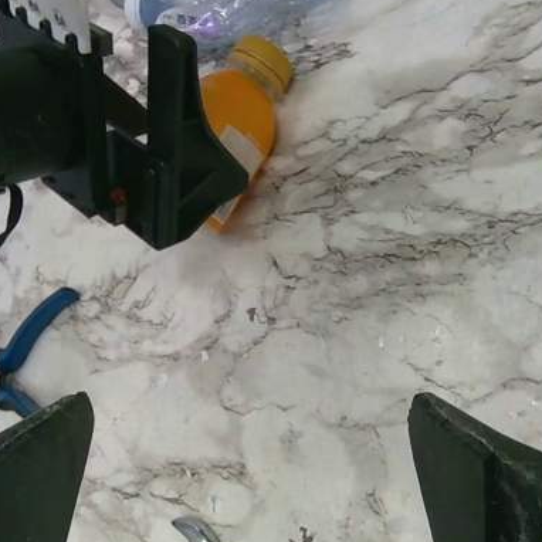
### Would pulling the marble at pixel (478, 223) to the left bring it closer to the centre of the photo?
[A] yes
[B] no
[A] yes

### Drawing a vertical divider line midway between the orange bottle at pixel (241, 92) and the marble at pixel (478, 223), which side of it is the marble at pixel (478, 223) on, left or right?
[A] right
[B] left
[A] right

